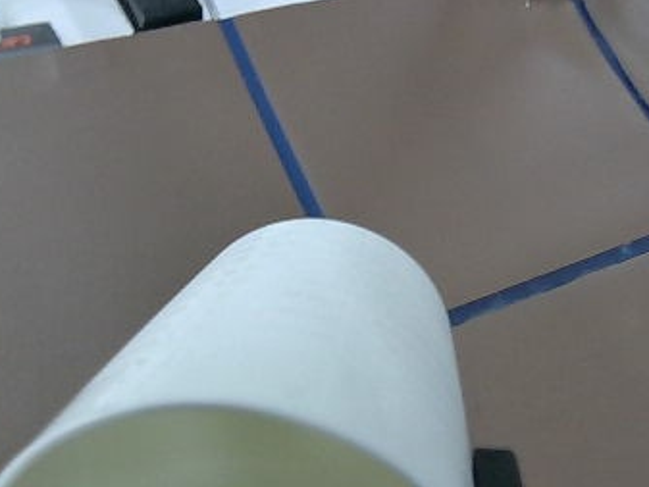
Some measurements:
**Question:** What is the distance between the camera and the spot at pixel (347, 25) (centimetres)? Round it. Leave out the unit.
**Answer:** 58

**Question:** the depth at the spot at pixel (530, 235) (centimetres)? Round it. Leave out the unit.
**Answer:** 51

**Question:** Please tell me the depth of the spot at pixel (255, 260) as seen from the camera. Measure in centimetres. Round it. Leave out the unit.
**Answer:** 17

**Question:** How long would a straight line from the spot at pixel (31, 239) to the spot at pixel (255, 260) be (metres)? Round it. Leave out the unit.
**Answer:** 0.33

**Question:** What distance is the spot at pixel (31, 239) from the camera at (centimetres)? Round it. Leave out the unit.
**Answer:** 47

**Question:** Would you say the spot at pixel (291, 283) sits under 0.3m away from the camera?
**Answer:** Yes.

